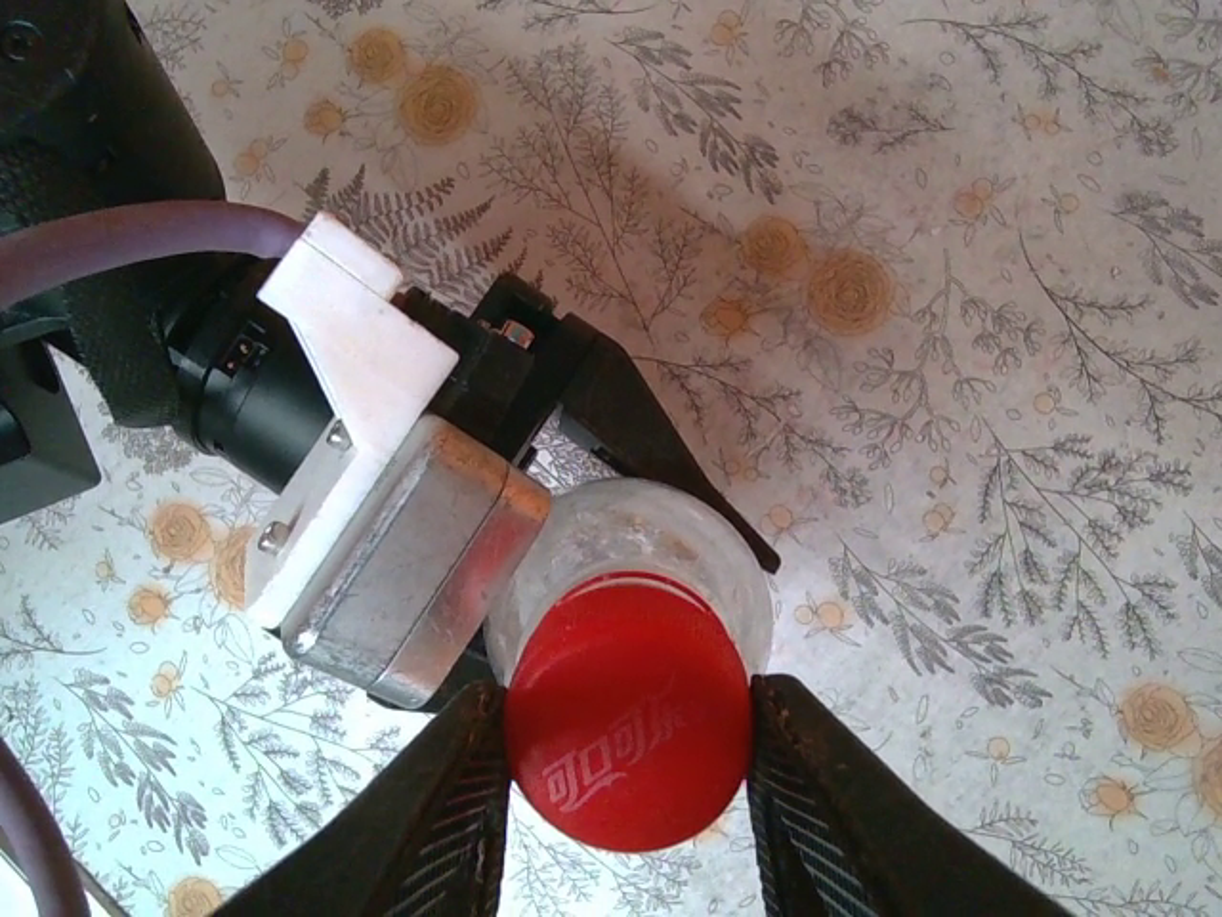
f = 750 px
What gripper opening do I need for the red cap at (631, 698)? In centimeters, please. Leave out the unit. 2.9
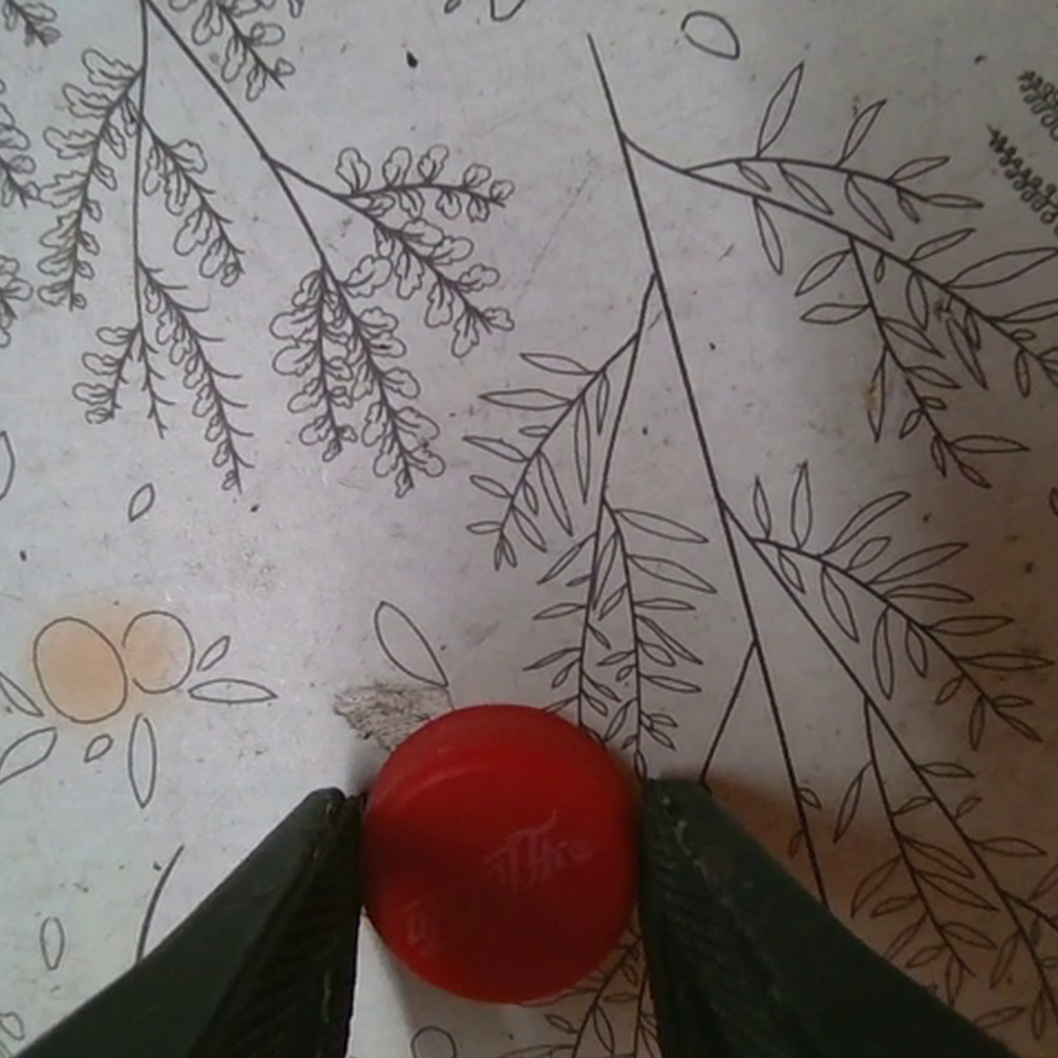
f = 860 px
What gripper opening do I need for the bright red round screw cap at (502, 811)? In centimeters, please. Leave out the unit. 2.9
